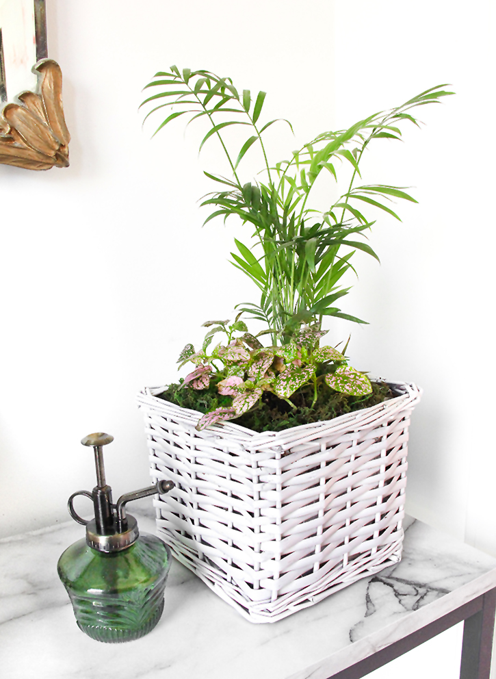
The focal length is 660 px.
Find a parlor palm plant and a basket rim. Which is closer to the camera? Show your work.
Parlor palm plant: pixel (281, 249), depth: about 55.0 cm
Basket rim: pixel (289, 433), depth: about 47.2 cm
Depths: 47.2 < 55.0
Closer to the camera: basket rim
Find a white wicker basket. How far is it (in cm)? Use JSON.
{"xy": [282, 502], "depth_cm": 48.5}
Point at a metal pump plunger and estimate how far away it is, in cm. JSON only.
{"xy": [107, 513], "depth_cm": 50.6}
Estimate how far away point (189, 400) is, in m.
0.562
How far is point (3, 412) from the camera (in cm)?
63.3
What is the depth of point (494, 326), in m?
0.599
